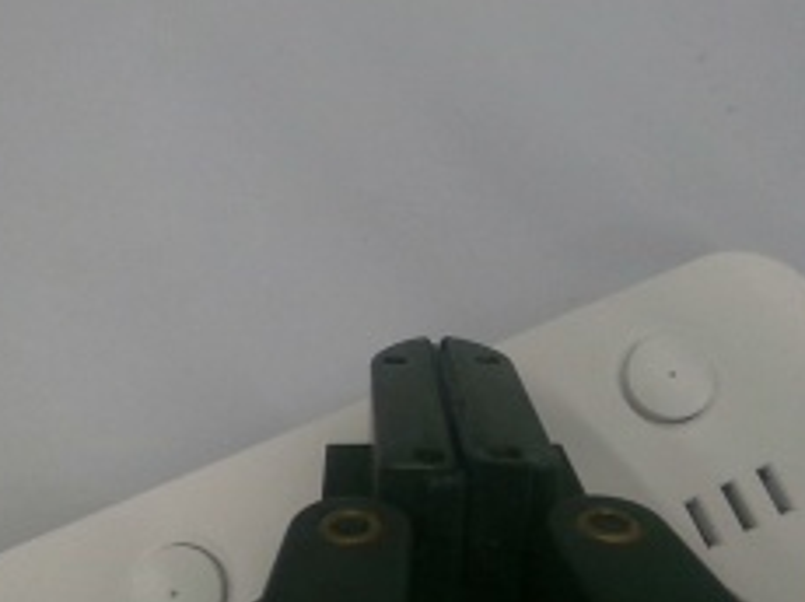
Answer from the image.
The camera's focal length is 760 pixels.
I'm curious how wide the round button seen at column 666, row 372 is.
About 0.014 meters
